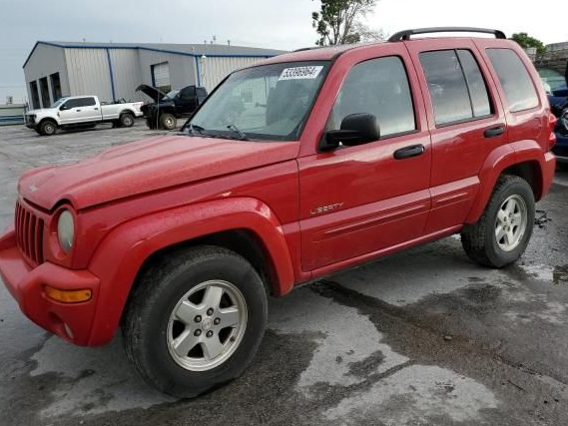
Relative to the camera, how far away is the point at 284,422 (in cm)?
252

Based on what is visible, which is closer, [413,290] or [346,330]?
[346,330]

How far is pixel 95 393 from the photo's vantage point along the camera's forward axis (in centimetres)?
286

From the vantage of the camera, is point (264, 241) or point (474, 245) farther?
point (474, 245)

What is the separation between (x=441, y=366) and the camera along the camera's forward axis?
116 inches

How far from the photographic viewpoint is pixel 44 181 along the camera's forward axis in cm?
299

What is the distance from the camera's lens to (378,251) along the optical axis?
11.4ft

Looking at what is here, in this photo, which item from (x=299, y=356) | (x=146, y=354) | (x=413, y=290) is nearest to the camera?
(x=146, y=354)

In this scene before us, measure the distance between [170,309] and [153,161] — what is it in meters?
0.84

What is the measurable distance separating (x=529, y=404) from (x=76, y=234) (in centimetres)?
233

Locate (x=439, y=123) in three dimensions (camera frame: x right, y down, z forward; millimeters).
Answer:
(1084, -625, 3642)

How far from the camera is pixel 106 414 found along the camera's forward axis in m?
2.66

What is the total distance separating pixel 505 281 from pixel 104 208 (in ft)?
10.4

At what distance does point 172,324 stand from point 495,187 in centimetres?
283

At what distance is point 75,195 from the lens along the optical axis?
247 cm

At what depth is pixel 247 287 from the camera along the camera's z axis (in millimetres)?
2803

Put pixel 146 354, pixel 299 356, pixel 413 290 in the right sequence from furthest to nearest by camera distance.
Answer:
pixel 413 290
pixel 299 356
pixel 146 354

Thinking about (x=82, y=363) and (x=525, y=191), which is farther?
(x=525, y=191)

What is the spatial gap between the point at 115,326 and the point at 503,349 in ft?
7.26

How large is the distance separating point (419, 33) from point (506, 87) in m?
0.92

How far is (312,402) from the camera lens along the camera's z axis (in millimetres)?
2673

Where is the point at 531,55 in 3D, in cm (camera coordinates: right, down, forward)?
(1140, -727, 2414)

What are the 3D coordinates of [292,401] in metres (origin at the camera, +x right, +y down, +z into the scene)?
(0.05, 0.97, 2.69)
